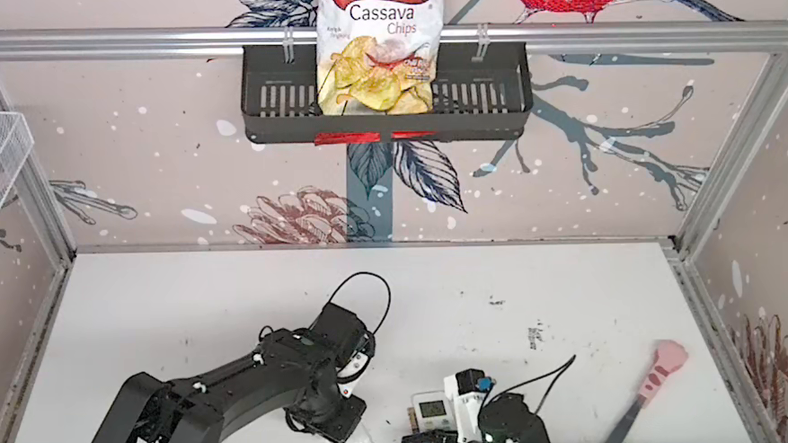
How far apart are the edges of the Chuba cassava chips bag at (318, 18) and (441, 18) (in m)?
0.16
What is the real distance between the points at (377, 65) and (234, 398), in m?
0.53
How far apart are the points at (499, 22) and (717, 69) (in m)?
0.35
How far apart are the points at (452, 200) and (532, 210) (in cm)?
15.2
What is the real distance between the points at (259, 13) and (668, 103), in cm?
66.9
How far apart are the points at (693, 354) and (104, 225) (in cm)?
106.4
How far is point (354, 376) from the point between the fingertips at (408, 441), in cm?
12.4
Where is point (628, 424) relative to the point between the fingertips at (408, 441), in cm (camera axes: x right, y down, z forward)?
34.2, -0.5, 9.7
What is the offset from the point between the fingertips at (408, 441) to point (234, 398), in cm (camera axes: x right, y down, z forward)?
-18.6, -10.4, -30.8
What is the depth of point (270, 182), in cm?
118.3
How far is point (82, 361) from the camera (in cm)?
108.7
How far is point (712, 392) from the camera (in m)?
1.04
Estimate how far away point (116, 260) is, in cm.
125.9
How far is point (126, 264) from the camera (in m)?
1.26
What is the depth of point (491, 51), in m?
0.94
